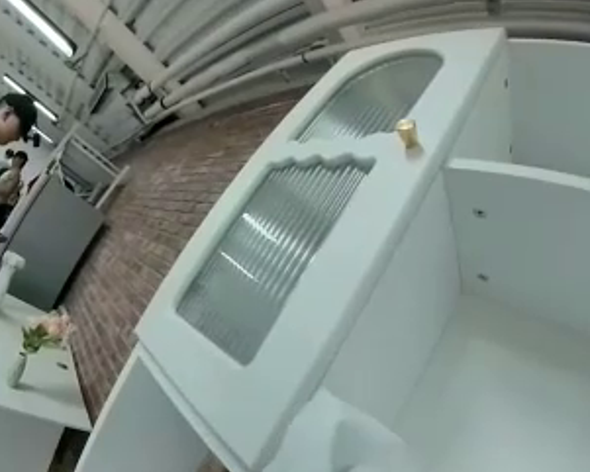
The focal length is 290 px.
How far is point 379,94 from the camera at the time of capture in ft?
1.357

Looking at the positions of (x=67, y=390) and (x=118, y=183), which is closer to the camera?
(x=67, y=390)

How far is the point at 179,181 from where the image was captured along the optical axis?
1687 mm

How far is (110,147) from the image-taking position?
4205mm

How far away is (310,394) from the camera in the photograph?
0.191 meters

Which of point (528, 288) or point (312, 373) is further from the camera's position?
point (528, 288)

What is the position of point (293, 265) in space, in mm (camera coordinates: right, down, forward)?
(-2, 27, 280)

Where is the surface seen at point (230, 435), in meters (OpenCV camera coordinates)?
(-0.053, 0.148, 0.188)

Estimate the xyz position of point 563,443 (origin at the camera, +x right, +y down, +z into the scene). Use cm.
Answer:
(33.2, 22.5, 21.6)

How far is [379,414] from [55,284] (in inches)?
95.47

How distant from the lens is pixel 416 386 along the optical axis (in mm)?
366

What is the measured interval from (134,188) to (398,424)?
247.3cm

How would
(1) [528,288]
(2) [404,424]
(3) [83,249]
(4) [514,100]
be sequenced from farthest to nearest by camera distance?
(3) [83,249] > (4) [514,100] > (2) [404,424] > (1) [528,288]

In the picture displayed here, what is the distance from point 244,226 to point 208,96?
1.997 meters

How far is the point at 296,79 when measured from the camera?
5.217 ft

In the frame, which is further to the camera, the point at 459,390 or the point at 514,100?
the point at 514,100

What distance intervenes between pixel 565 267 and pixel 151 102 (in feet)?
9.790

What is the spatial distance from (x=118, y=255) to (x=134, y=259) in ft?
0.930

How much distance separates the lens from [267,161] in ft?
1.430

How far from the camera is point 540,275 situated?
276 mm

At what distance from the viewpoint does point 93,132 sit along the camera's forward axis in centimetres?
416.8

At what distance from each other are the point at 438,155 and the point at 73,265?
2439 mm

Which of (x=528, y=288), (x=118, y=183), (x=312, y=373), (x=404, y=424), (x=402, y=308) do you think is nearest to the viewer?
(x=312, y=373)
